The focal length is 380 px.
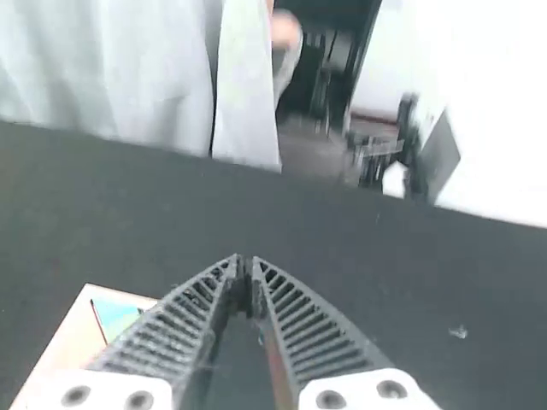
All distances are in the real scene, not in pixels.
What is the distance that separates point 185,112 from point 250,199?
236mm

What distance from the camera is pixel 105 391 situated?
0.07 metres

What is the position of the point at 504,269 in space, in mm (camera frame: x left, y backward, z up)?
(-260, -450, -75)

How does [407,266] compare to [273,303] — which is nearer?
[273,303]

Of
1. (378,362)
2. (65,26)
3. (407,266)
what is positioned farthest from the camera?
(65,26)

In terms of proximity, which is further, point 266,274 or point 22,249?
point 22,249

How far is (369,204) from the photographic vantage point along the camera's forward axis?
1.630ft

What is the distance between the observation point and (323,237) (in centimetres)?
45.4

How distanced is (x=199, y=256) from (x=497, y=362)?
31.7 cm

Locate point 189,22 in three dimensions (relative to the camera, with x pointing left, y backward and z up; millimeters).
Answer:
(130, -547, 259)

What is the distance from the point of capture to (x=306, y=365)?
0.269 feet

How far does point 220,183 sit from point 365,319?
24.4 cm

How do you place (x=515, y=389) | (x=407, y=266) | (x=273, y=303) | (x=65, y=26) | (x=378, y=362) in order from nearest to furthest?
(x=378, y=362) → (x=273, y=303) → (x=515, y=389) → (x=407, y=266) → (x=65, y=26)

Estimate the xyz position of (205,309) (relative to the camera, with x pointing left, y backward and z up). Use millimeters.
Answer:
(20, -100, -27)

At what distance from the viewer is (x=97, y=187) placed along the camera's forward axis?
0.47 meters

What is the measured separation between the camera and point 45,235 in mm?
417

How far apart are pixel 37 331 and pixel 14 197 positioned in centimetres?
18.0

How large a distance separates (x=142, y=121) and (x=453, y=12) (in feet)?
2.96

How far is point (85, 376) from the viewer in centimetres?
7.4

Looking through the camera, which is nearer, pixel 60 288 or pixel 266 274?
pixel 266 274

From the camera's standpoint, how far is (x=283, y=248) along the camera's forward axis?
0.44 metres

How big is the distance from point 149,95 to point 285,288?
0.57 m

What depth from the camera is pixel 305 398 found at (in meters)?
0.07
